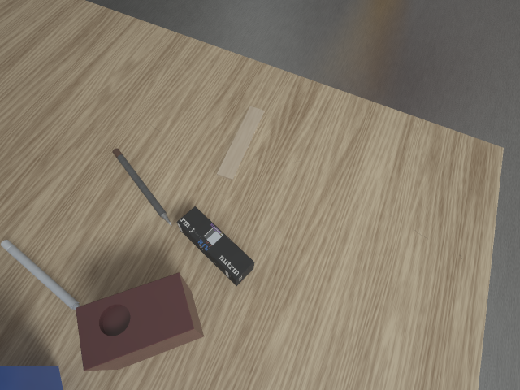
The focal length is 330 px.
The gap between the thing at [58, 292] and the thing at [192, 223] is 5 inches.
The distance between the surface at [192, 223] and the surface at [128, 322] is 4 inches.
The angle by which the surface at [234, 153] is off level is 0°.
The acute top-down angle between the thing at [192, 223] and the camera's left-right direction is 43°.
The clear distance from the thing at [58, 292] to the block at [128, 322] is 1 inch.
